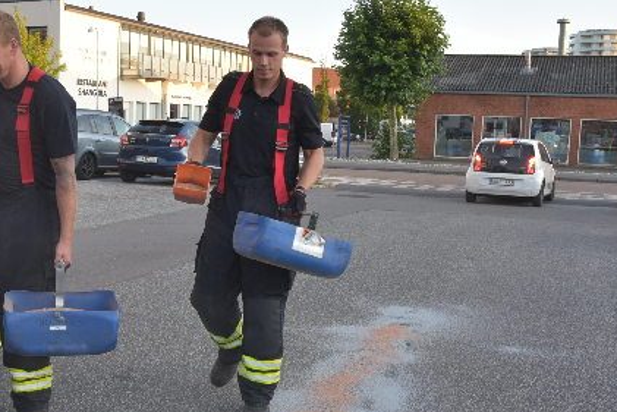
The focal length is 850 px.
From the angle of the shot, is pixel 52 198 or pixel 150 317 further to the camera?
pixel 150 317

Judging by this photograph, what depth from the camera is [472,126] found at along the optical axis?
47005mm

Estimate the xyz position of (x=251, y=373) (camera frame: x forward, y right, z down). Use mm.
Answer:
(4101, -279, 815)

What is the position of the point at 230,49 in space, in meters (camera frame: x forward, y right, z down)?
(63.13, -5.81, -11.66)

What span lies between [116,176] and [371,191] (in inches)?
264

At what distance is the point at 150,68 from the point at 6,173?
49.3 metres

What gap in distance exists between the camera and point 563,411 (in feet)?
15.0

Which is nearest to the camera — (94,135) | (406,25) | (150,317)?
(150,317)

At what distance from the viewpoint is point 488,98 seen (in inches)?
1844

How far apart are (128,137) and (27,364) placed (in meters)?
15.7

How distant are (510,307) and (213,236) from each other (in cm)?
385

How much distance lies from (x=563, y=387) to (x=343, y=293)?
2.84 meters

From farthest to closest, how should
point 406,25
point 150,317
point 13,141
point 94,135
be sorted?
point 406,25 > point 94,135 > point 150,317 > point 13,141

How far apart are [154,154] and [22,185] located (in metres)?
14.9

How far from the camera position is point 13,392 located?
3825 millimetres

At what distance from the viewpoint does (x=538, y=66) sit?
4906cm

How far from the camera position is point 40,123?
12.2 feet

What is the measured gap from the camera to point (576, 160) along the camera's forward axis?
45726 mm

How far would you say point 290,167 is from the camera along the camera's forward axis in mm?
4219

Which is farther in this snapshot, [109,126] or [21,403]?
[109,126]

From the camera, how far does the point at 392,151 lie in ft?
145

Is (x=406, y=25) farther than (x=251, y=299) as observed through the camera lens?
Yes

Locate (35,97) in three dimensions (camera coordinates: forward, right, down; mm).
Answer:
(3711, -1217, -486)
